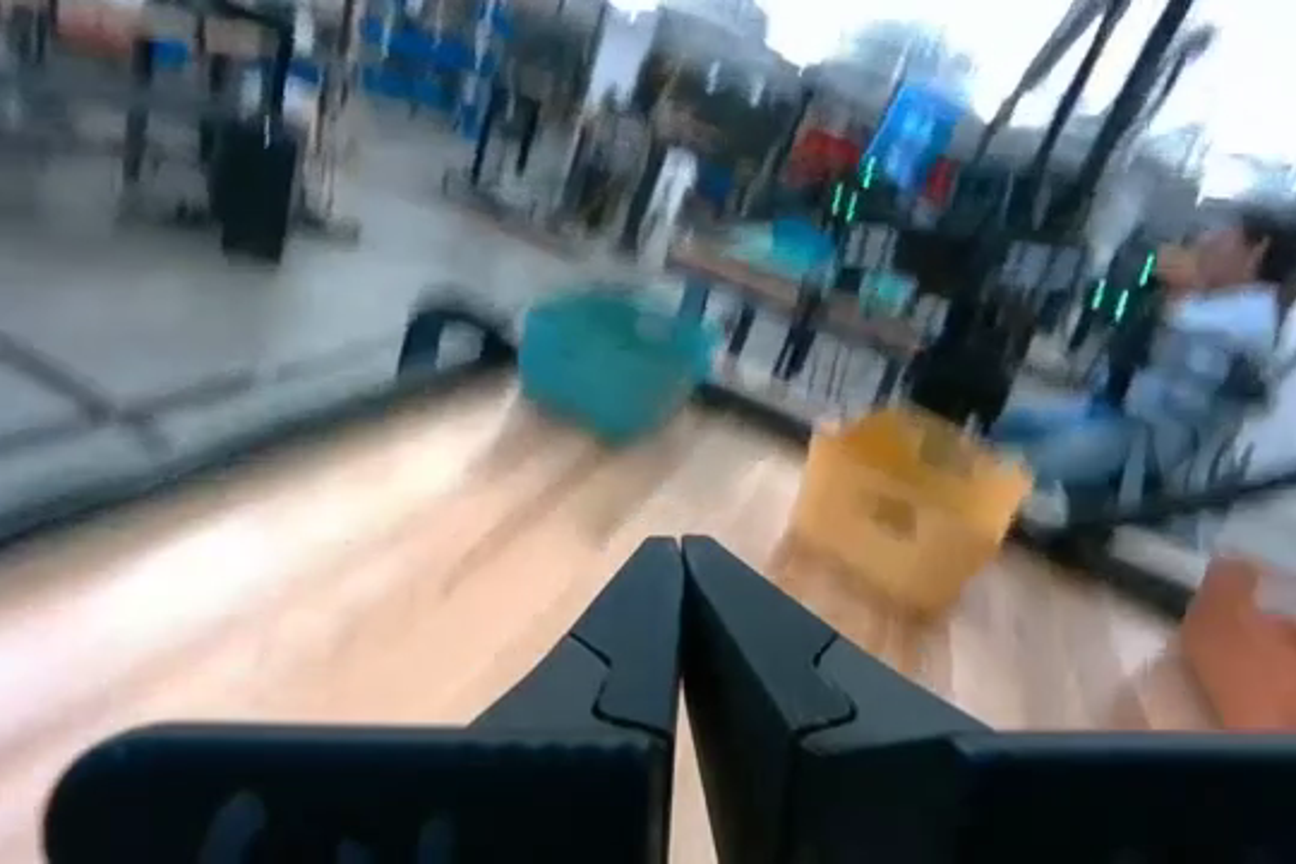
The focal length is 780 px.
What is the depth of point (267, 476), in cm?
43.7
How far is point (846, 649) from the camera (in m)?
0.07
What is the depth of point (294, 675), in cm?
31.6
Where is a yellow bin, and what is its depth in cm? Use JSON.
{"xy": [910, 536], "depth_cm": 50.9}
